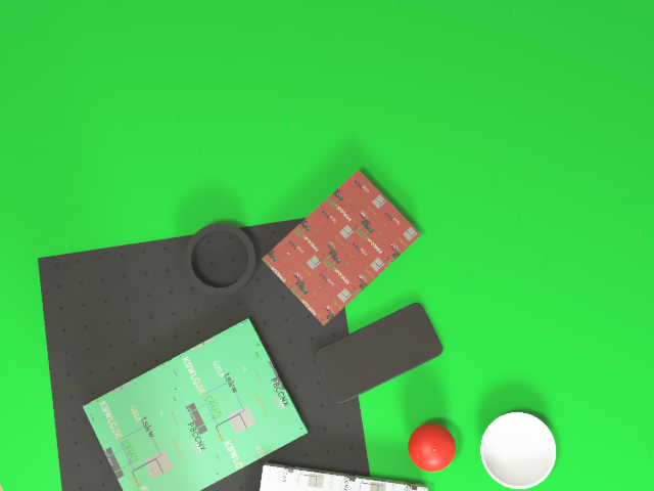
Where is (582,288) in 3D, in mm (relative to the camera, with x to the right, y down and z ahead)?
(338, 57, 1188)

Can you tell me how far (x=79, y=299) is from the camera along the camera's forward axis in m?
1.204

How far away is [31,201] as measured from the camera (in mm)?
1225

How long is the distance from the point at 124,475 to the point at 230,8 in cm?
64.3

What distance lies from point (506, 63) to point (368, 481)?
0.586 metres

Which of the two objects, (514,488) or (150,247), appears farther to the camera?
(150,247)

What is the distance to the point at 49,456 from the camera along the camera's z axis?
1.179m

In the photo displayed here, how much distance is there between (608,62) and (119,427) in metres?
0.814

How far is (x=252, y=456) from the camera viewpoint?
1152 mm

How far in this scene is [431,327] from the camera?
3.864 feet

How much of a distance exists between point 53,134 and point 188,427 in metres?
0.440

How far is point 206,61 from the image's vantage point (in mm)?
1244

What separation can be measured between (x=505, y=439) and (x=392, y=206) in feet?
1.099

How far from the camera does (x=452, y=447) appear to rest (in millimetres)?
1121

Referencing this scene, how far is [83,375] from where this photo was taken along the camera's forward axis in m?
1.191

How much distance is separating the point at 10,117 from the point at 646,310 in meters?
0.896

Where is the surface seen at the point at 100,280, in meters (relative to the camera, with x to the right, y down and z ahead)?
(-0.303, 0.047, 1.207)

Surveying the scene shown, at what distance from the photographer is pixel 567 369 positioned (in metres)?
1.175

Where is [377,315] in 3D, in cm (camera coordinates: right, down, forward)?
(6.7, 9.3, 119.1)
